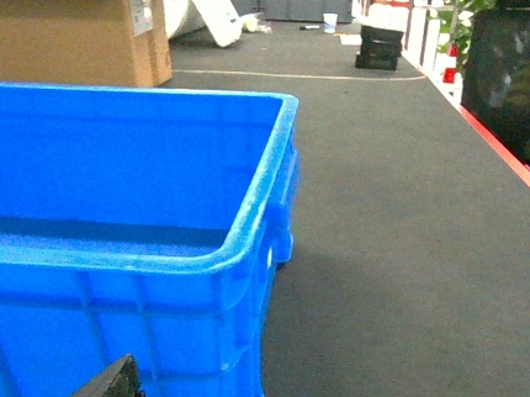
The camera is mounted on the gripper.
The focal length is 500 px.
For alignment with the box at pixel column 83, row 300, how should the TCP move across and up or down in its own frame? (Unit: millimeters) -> The alignment correction needed for the box at pixel column 83, row 300 in the gripper's own frame is 118 millimetres to the left and 70 millimetres down.
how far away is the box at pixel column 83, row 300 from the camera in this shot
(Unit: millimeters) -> Looks like 244 millimetres.
